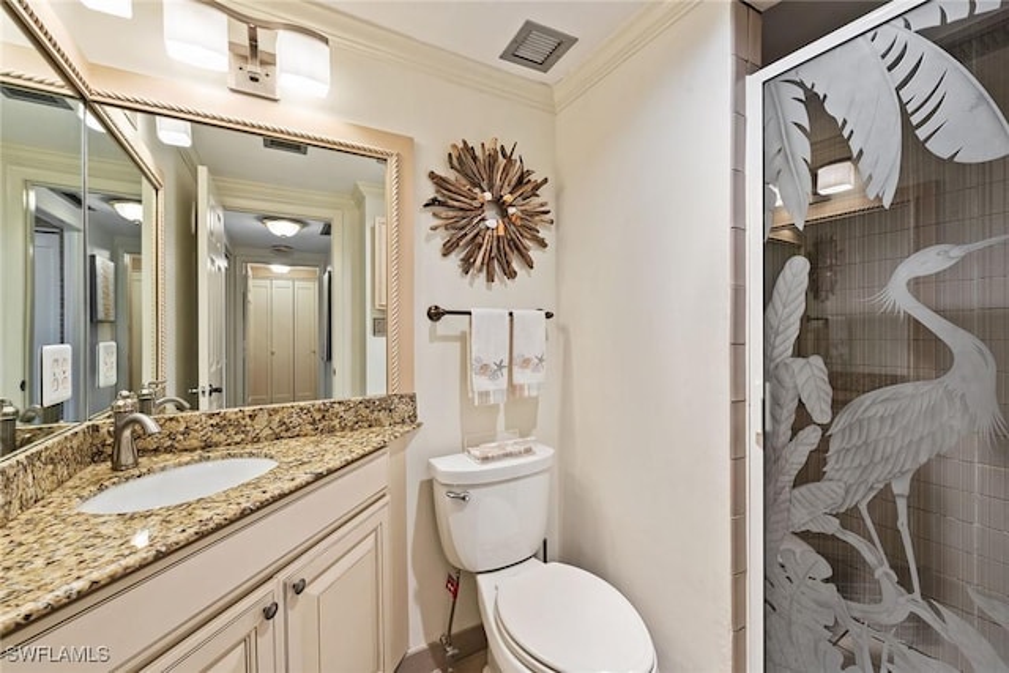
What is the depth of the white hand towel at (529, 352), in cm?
170.5
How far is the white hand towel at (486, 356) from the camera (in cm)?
163.2
